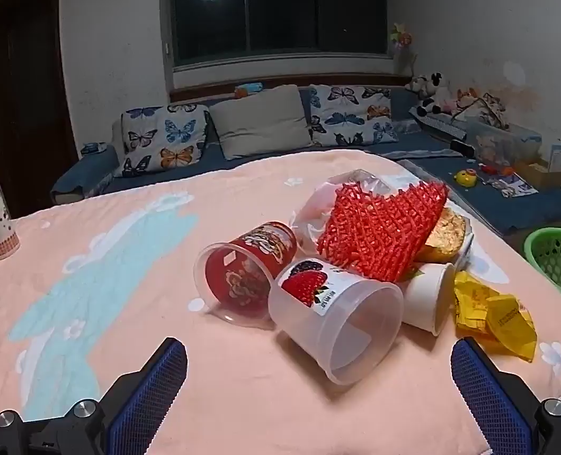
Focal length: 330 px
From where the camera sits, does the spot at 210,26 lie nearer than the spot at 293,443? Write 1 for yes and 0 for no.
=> 0
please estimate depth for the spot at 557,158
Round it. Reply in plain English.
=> About 1.2 m.
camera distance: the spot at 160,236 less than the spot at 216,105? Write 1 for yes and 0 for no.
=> 1
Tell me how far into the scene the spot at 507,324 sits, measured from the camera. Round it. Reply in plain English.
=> Somewhere near 0.2 m.
